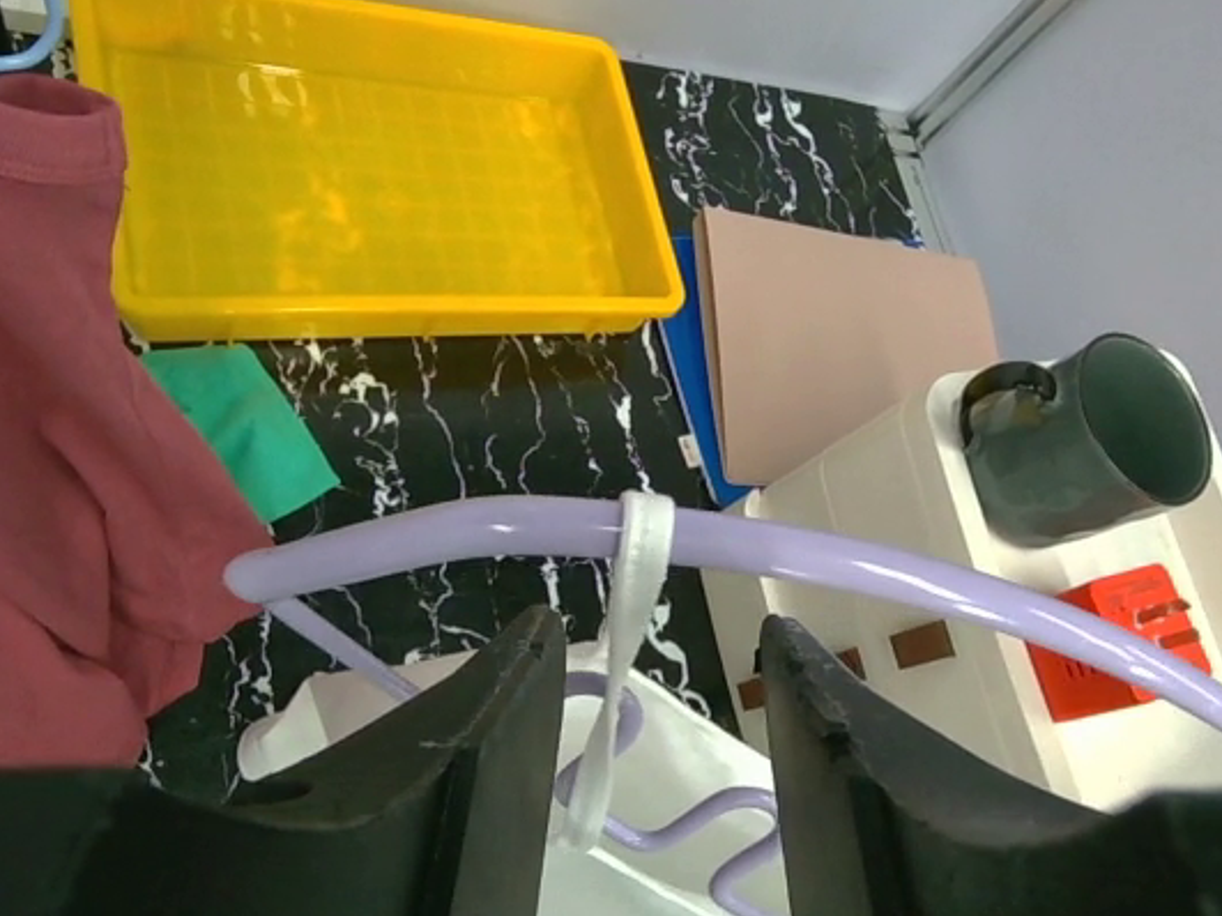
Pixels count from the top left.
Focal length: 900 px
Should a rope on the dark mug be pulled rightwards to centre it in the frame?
No

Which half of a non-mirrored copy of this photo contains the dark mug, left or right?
Right

